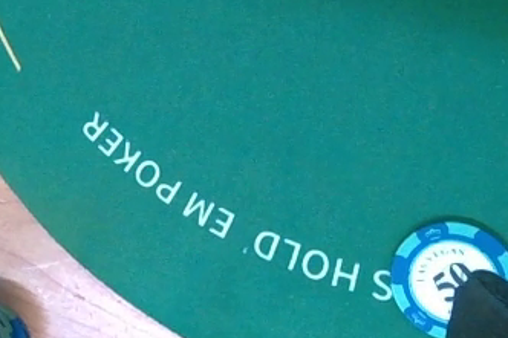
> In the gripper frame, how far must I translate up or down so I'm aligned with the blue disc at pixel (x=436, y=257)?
2.6 inches down.
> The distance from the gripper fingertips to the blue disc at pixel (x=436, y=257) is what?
Roughly 5.3 inches.
